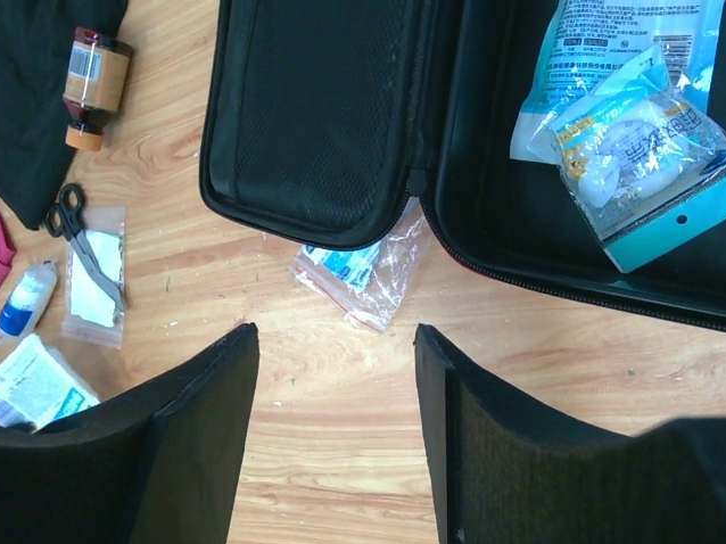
To push the pale blue packet located at 662,176 toward the kit, which side of the pale blue packet located at 662,176 does my hand go on, left or right, from the camera's view?

Right.

With a barrier placed midway between the kit and the pale blue packet located at 662,176, which side of it in the image, left or right, would the arm reach to grab the kit?

Left.

